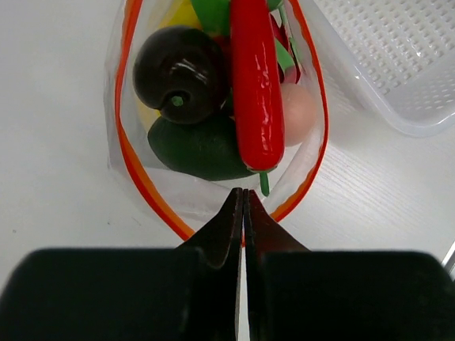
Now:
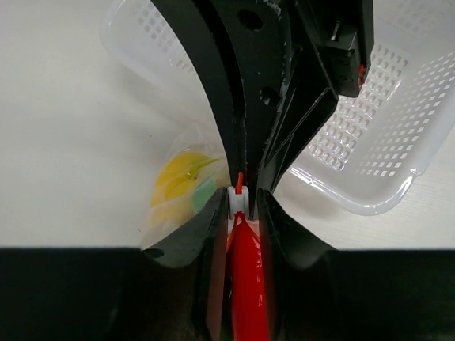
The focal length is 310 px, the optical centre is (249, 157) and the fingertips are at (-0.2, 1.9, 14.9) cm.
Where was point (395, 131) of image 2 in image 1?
[451, 79]
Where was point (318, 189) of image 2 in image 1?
[363, 88]
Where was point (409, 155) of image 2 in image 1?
out of view
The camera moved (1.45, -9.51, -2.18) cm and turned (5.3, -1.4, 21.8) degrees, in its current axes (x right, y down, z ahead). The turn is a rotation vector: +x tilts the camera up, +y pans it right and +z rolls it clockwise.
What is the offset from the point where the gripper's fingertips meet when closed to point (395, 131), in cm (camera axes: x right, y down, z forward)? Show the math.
Match in image 1: (451, 79)
Lens distortion: small
With the camera's turn undone = (451, 79) rotated by (-5.3, 1.4, -21.8) degrees = (418, 38)
Disparity in y = 38 - 131 = -93 px
Pixels from centre = 38 - 157 = -119 px
Depth = (focal length · move down - pixels from centre · move ahead) / disparity = (310 · (-9.51) - (-119) · (-2.18)) / (-93) = (-2948.1 - 259.42) / (-93) = -3207.52 / (-93) = 34.5 cm
Right of the camera ≈ 16.4 cm
Down from the camera ≈ -2.9 cm
Offset = (right, down, depth) - fingertips = (16.4, -2.9, 34.5) - (-0.2, 1.9, 14.9) = (16.6, -4.8, 19.6) cm
Is that point where the fingertips would close? no
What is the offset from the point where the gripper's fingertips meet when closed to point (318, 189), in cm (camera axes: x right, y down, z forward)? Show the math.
Match in image 1: (363, 88)
Lens distortion: small
With the camera's turn undone = (363, 88) rotated by (-5.3, 1.4, -21.8) degrees = (341, 78)
Disparity in y = 78 - 189 = -111 px
Pixels from centre = 78 - 157 = -79 px
Depth = (focal length · move down - pixels from centre · move ahead) / disparity = (310 · (-9.51) - (-79) · (-2.18)) / (-111) = (-2948.1 - 172.22) / (-111) = -3120.32 / (-111) = 28.1 cm
Right of the camera = (x - centre x) · depth / focal length = (318 - 249) · 28.1 / 310 = 6.3 cm
Down from the camera = (y - centre y) · depth / focal length = (189 - 157) · 28.1 / 310 = 2.9 cm
Offset = (right, down, depth) - fingertips = (6.3, 2.9, 28.1) - (-0.2, 1.9, 14.9) = (6.5, 1.0, 13.2) cm
Is that point where the fingertips would close? no
